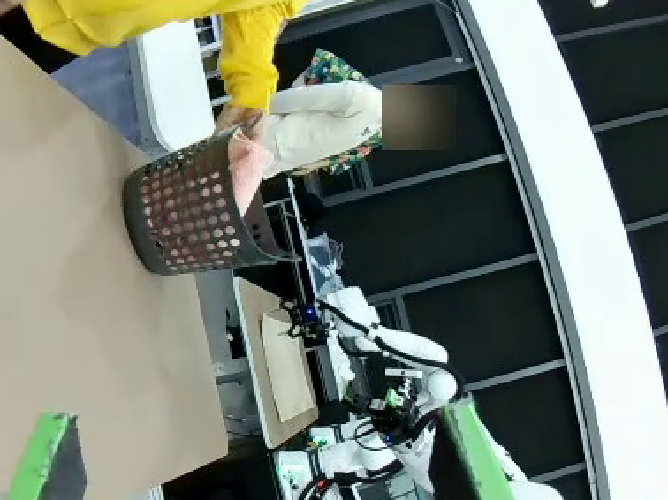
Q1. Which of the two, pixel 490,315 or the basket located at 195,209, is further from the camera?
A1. pixel 490,315

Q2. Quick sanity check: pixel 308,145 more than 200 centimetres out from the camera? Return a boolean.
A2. true

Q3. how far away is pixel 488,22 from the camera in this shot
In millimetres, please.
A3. approx. 4457 millimetres

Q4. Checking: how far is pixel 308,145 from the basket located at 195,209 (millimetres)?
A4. approx. 1712 millimetres

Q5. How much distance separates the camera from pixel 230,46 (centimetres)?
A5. approx. 104.5 centimetres

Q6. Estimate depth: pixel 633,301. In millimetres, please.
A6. approx. 3979 millimetres

